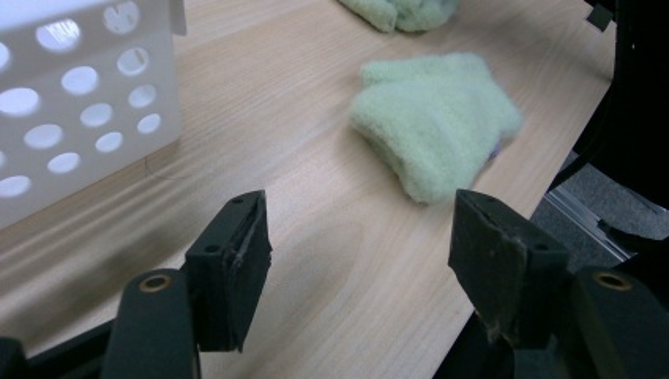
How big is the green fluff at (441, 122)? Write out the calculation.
Actual span ≈ 7.6 cm
Opposite edges: (392, 61), (479, 169)
Span in the image = √((479 − 392)² + (169 − 61)²) = 139 px
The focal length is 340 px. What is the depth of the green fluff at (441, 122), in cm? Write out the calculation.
Depth = focal length × actual span / span in the image = 340 × 7.6 / 139 = 18.6 cm
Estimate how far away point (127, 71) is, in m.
0.102
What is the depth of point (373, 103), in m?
0.166
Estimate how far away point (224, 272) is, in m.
0.069
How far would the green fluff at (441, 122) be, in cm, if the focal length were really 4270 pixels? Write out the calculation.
Depth = focal length × actual span / span in the image = 4270 × 7.6 / 139 = 233.5 cm
